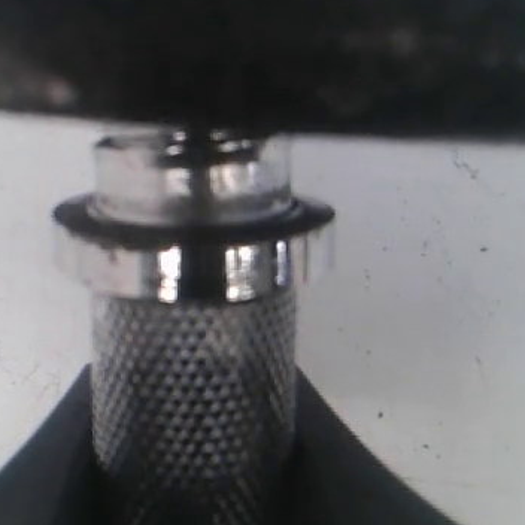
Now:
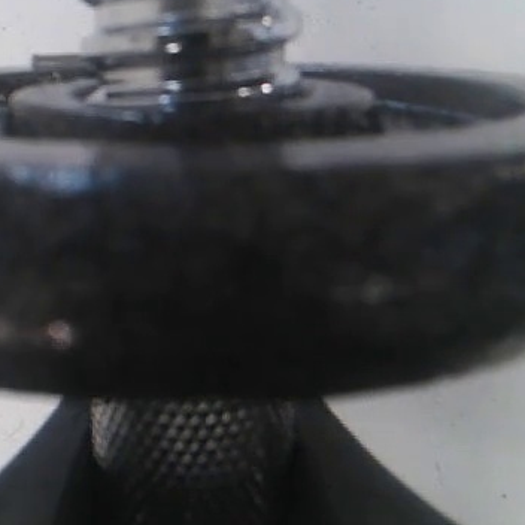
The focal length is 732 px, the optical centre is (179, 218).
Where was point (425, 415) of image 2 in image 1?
[460, 308]
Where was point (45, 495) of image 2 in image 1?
on the gripper
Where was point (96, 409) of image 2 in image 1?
on the gripper
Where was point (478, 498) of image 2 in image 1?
out of view
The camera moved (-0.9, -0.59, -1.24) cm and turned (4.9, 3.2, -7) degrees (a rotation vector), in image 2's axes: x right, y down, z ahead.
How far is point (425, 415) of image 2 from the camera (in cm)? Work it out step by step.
In image 1: (460, 308)
Lens distortion: small
Corrected for the turn = (460, 308) rotated by (-4.9, -3.2, 7) degrees = (401, 401)
Disparity in x = 401 - 425 = -24 px
Pixels from centre = 401 - 179 = 222 px
Depth = (focal length * move right - pixels from centre * move ahead) / disparity = (732 * (-0.9) - 222 * (-1.24)) / (-24) = (-658.8 - (-275.28)) / (-24) = -383.52 / (-24) = 16.0 cm
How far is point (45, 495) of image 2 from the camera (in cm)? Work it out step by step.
In image 1: it moves with the camera, so can't triangulate
Depth: about 7.8 cm
